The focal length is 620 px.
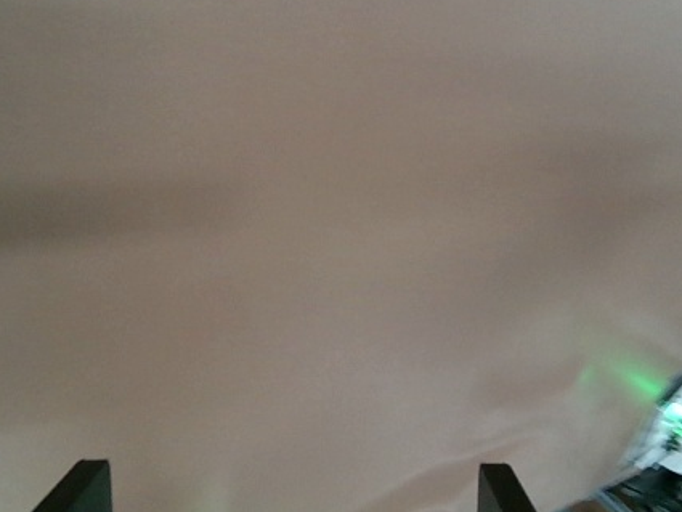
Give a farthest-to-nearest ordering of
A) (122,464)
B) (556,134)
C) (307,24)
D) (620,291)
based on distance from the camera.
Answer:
(620,291), (556,134), (122,464), (307,24)

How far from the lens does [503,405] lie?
2.682 ft

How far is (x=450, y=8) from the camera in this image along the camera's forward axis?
1.512ft

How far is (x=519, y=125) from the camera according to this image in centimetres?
56.7

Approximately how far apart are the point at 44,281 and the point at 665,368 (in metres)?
1.038

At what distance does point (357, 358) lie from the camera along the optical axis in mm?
604

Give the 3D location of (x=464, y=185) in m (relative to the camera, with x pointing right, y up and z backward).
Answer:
(0.113, 0.065, -0.567)

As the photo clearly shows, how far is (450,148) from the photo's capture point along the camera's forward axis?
534 millimetres

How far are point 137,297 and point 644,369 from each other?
35.11 inches

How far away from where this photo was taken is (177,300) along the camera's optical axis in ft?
1.501

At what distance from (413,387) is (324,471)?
130 millimetres

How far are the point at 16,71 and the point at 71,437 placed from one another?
27.4 cm

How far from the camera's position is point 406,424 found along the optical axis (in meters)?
0.713

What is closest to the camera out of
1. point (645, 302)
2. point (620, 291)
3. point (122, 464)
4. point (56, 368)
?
point (56, 368)

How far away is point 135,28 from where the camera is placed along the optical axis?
1.147 ft

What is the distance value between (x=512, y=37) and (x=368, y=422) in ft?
1.340

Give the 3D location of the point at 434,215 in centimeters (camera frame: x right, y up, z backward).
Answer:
(8.4, 3.7, -56.4)

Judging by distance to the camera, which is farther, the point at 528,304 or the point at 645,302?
the point at 645,302

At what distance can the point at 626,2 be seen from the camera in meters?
0.565

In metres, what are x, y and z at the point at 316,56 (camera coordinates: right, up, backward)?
(-0.016, 0.136, -0.422)

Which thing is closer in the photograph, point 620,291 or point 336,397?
point 336,397

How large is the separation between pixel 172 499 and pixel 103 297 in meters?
0.236

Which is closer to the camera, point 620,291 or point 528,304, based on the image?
point 528,304
